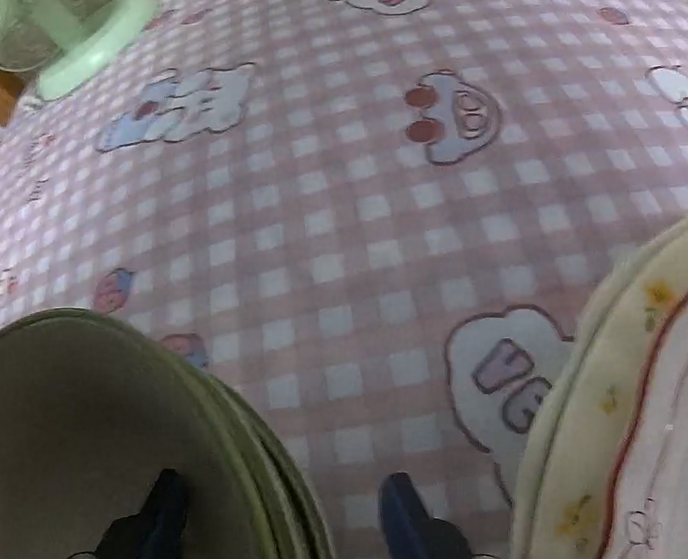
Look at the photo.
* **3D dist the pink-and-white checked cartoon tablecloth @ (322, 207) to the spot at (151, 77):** 0.224 m
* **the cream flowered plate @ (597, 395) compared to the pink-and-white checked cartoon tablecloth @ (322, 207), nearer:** the cream flowered plate
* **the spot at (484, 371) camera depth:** 0.145 m
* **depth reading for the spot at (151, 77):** 0.301 m
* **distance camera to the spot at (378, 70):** 0.225 m
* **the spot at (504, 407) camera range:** 0.138 m
